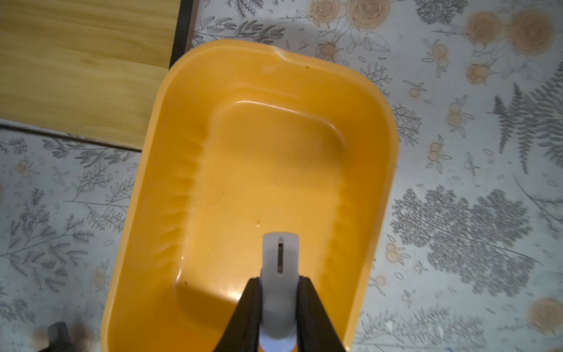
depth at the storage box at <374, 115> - 14.3 cm
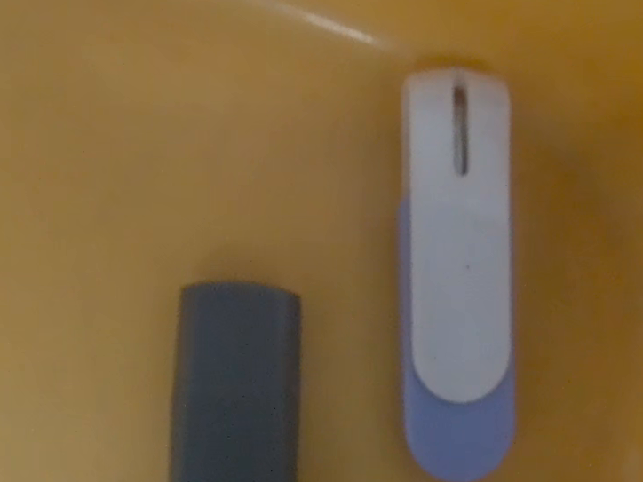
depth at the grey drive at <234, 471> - 9.0 cm
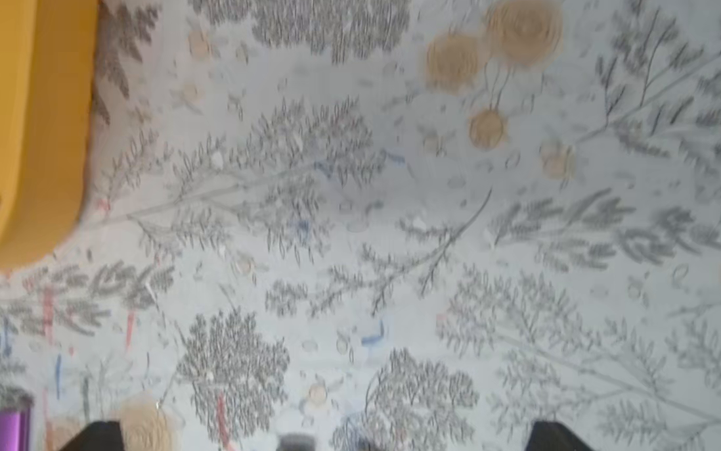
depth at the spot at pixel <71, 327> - 23.3 cm
